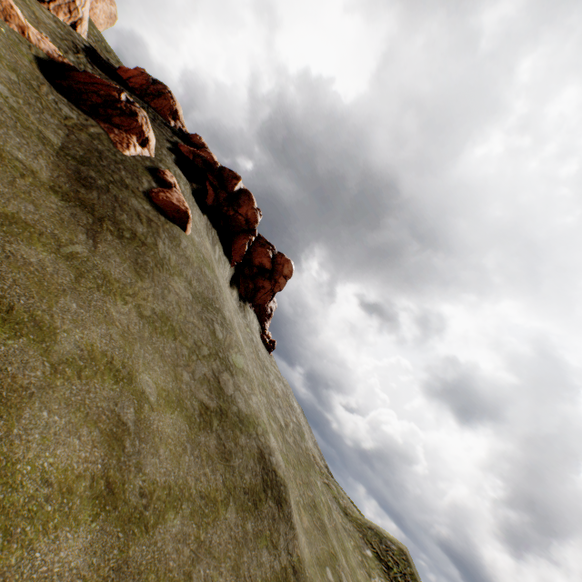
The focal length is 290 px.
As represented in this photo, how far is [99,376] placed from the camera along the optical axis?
821 centimetres

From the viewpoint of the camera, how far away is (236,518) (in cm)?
1145

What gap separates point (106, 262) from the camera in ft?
35.3

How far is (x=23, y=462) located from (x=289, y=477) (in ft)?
63.3

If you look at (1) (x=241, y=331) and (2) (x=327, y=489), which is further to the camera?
(2) (x=327, y=489)

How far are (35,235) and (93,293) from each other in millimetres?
2189

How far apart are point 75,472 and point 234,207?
24.5m

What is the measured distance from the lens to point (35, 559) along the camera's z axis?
5098 mm

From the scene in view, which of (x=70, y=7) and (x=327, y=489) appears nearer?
(x=70, y=7)

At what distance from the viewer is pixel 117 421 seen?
8.23 m

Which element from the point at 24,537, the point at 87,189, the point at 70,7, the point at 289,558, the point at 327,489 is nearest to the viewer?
the point at 24,537

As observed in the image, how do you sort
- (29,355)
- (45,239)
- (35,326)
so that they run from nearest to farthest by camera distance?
(29,355)
(35,326)
(45,239)

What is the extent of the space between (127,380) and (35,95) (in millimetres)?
13644

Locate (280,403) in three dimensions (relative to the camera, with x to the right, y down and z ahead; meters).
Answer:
(-1.04, 11.22, 29.08)

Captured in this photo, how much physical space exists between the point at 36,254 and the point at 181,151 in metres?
20.1

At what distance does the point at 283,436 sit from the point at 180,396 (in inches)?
613

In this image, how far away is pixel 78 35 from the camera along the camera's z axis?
24.9 metres

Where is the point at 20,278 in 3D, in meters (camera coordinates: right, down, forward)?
(-6.75, -0.31, 7.26)

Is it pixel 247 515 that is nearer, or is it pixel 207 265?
pixel 247 515

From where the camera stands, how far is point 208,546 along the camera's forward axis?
31.0 ft

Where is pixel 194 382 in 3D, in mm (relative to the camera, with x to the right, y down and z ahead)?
(-4423, 4174, 13289)

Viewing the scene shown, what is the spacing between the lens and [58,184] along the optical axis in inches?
428

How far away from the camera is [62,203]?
10461mm
